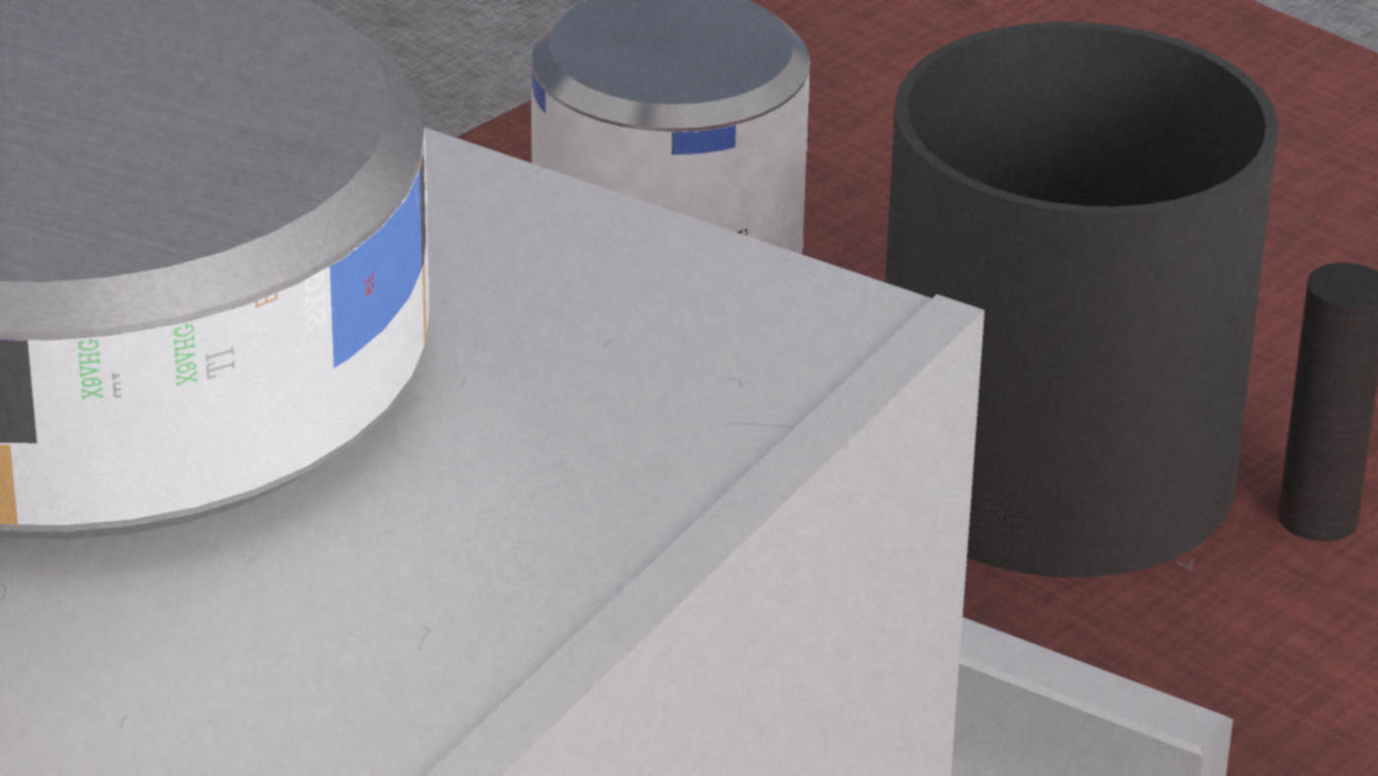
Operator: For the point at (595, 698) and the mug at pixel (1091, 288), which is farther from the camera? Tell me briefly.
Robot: The mug at pixel (1091, 288), by depth.
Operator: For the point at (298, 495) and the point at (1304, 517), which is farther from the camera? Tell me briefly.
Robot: The point at (1304, 517), by depth.
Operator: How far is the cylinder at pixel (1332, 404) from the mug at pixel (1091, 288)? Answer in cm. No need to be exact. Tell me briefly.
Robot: Best guess: 8 cm.
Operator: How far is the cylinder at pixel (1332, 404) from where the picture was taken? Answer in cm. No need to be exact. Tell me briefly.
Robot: Depth: 95 cm.
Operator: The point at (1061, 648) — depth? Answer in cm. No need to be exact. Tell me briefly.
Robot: 93 cm from the camera.
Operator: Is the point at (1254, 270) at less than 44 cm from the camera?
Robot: no
